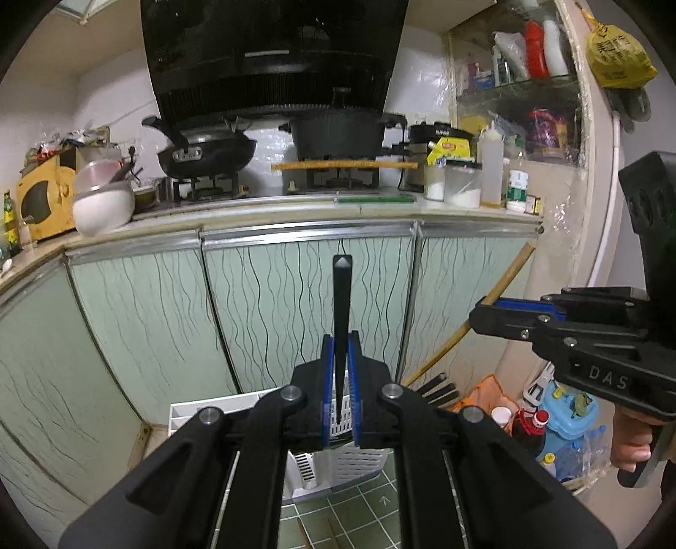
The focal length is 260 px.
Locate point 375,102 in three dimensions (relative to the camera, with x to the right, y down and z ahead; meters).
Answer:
(0.145, -0.677, 0.821)

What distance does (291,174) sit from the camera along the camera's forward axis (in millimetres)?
925

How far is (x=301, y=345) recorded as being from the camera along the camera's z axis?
23.95 inches

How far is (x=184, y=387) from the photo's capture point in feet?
2.009

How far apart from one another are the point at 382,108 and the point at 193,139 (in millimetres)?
701

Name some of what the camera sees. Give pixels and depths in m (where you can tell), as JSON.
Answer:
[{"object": "caddy", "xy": [211, 415], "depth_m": 0.064}, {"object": "black pot", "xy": [338, 135], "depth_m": 0.634}, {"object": "black chopstick", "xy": [341, 312]}, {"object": "wok", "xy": [203, 152], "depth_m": 0.552}]

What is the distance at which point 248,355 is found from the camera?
598 mm

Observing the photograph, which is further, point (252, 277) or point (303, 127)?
point (303, 127)

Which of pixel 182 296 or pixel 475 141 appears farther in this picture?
pixel 475 141

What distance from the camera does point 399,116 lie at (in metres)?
0.627

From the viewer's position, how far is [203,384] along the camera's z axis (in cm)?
61.6

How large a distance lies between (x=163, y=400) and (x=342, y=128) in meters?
0.982

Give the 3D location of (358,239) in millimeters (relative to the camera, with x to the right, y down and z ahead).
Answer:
(42, -81, 524)

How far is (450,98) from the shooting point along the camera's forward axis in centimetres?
89.2

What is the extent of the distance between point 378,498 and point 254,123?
118.5cm

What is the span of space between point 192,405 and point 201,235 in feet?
1.149

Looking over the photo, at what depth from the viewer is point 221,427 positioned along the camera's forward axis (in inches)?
2.44

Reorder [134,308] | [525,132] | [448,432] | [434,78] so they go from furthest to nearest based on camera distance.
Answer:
[434,78], [525,132], [134,308], [448,432]
